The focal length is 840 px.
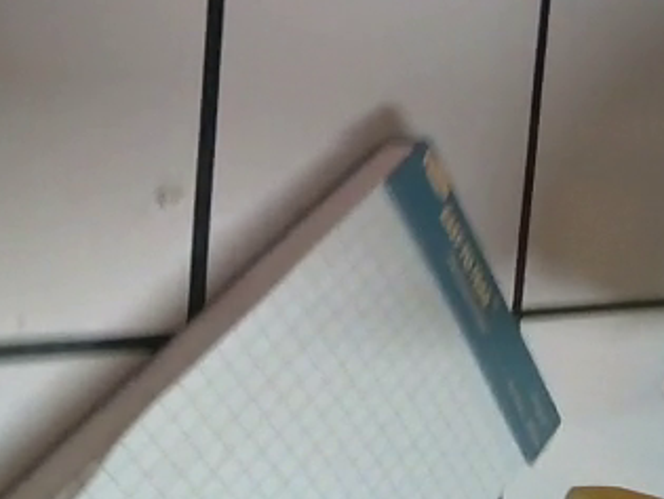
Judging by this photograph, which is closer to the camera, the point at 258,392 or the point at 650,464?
the point at 258,392

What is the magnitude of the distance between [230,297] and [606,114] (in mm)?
133

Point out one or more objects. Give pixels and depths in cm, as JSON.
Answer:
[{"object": "notepad", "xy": [279, 472], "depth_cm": 17.8}]

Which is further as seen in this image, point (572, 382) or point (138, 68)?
point (572, 382)

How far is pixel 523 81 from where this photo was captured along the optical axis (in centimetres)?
22.3

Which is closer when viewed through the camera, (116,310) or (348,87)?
(116,310)

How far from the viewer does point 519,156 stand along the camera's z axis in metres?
0.225

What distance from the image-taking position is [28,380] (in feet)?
0.489

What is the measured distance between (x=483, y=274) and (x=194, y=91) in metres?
0.083

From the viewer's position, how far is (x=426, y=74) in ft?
0.659

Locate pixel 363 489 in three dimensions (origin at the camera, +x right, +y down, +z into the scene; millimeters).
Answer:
(7, 55, 195)

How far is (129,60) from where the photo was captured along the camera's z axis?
0.502ft

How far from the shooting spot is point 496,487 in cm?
21.8

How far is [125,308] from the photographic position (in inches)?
6.29

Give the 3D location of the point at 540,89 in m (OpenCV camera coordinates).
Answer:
(0.055, -0.043, 0.227)

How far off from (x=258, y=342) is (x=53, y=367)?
4.1 cm

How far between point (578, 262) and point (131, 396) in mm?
142

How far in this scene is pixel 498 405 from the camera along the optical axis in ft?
0.701
